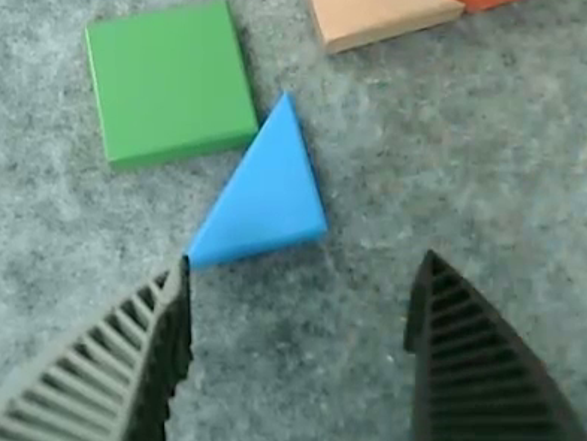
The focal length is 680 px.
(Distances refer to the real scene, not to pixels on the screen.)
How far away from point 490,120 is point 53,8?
100 millimetres

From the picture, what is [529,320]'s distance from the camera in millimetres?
147

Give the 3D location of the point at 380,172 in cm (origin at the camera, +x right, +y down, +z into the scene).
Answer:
(1.9, -1.0, 14.8)

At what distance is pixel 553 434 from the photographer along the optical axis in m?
0.086

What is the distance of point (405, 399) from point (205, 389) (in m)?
0.040

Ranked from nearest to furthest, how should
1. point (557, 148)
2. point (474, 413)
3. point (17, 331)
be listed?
point (474, 413) < point (17, 331) < point (557, 148)

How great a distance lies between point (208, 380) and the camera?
0.135m

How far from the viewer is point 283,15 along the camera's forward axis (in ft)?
0.497

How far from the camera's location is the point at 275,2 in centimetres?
15.2

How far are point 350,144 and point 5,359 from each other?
0.273 feet

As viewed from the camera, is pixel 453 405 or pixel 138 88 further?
pixel 138 88

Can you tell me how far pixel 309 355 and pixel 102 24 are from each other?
8.1 centimetres

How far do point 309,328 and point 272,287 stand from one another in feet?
0.036

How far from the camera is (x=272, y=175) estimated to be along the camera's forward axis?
13.3 cm

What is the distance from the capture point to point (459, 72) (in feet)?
0.506

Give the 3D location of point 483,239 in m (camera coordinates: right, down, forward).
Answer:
(0.040, 0.004, 0.148)

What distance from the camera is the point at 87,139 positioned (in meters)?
0.140

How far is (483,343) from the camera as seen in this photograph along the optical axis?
101mm

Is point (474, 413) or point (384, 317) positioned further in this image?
point (384, 317)

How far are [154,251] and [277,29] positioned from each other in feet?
0.186

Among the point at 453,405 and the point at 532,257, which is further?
the point at 532,257

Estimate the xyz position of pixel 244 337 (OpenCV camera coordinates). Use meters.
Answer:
(-0.010, 0.023, 0.138)

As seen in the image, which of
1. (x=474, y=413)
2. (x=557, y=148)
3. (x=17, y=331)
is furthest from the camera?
(x=557, y=148)
